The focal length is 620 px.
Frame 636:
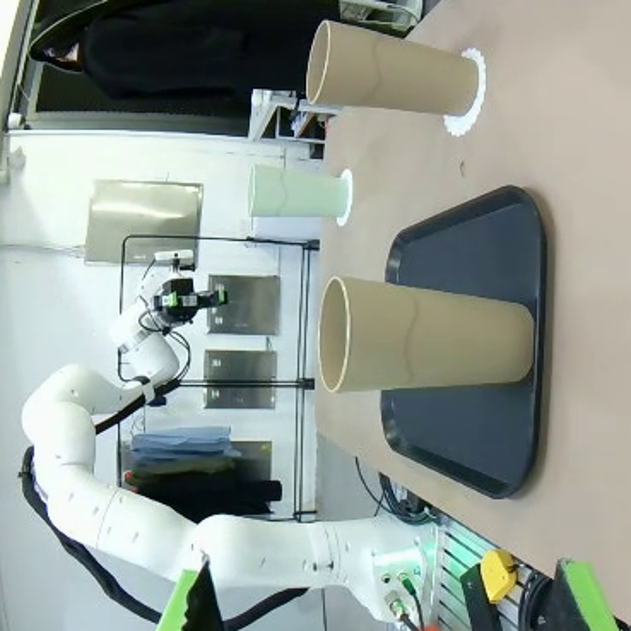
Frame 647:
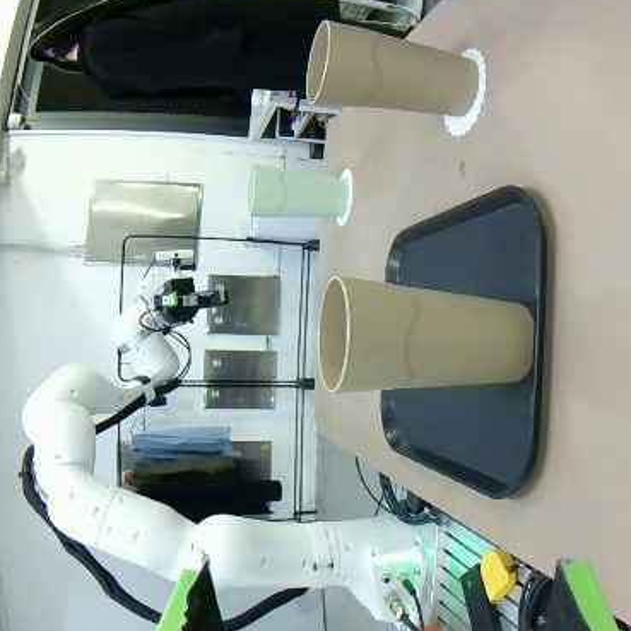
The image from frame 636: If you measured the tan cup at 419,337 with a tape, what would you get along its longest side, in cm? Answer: ~16.9 centimetres
